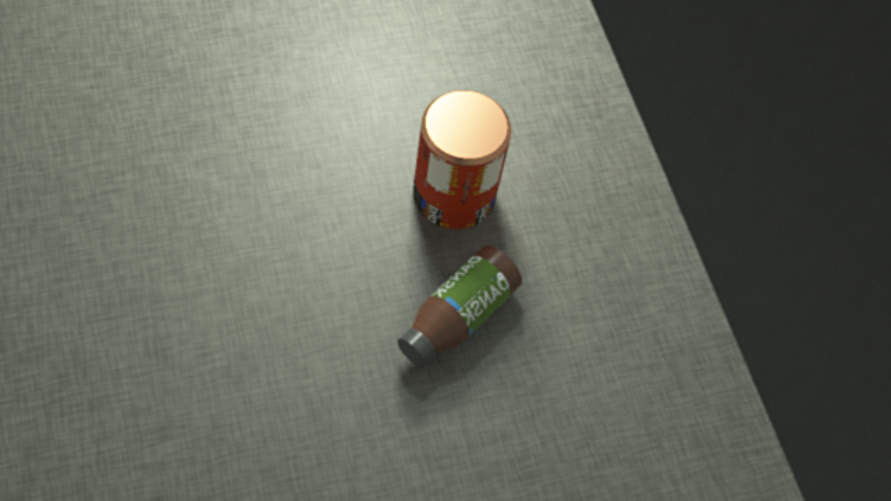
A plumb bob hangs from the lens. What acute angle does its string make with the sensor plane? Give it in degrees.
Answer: 60
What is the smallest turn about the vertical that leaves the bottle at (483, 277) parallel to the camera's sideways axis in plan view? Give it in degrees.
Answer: 48
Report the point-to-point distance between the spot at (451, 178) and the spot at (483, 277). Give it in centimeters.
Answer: 8.5
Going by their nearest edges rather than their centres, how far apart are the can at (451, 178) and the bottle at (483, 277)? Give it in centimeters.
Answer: 3.3
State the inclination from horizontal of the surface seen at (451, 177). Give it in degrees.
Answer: 90
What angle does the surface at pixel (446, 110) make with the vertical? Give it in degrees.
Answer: 90
